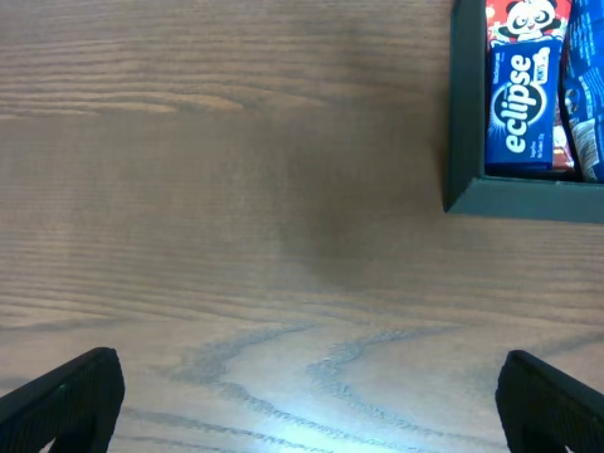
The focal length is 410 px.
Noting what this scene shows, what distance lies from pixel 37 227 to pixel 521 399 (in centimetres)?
38.5

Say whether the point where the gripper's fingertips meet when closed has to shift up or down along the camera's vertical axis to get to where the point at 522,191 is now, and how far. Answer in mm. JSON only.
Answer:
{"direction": "up", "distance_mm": 55}

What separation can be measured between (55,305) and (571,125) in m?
0.410

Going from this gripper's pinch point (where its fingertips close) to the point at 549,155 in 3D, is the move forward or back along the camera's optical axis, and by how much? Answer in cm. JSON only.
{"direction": "forward", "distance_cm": 14.6}

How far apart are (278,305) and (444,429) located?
14.5 cm

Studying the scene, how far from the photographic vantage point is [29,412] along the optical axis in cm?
6.7

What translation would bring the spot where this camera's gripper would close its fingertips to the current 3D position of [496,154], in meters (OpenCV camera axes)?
(0.120, -0.079, 0.155)

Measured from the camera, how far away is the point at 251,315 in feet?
1.024

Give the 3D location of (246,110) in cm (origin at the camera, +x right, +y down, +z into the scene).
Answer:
(-4.8, -10.0, 35.3)

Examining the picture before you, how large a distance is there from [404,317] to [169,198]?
8.32 inches

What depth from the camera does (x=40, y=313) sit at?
1.093 feet

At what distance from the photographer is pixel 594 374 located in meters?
0.273

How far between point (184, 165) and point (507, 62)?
0.253m

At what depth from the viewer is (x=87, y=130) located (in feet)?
1.208

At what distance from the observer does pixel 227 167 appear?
34.2 cm

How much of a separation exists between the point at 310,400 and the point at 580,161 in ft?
0.798

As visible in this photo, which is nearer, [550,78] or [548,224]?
[550,78]

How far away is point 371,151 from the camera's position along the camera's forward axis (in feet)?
1.083

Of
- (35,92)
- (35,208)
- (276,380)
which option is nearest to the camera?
(276,380)

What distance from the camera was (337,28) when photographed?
360 mm

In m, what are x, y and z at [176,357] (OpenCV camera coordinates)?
(-0.096, 0.100, 0.312)

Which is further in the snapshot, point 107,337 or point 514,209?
point 107,337

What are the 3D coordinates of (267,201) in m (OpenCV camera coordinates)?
(-0.028, -0.020, 0.331)

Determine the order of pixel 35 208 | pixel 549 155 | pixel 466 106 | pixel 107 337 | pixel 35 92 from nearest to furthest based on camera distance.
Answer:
pixel 549 155
pixel 466 106
pixel 107 337
pixel 35 208
pixel 35 92

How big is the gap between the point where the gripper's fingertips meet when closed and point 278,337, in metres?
0.217

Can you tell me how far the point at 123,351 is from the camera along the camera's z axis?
1.043 ft

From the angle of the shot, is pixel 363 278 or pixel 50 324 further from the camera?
pixel 50 324
